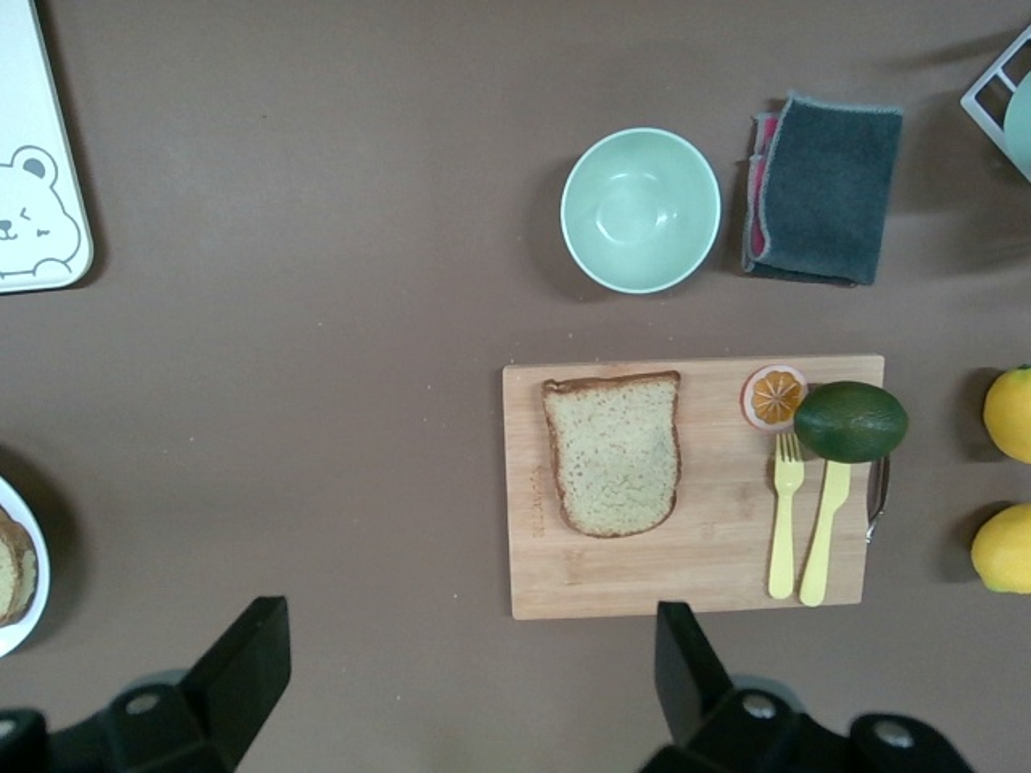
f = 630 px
Which way should the gripper drift, right or left, to steer clear of the plate near column 8, row 500?
(a) left
(b) right
b
Of the right or left border of the picture, which does the plate near column 8, row 500 sit away from?
(a) right
(b) left
a
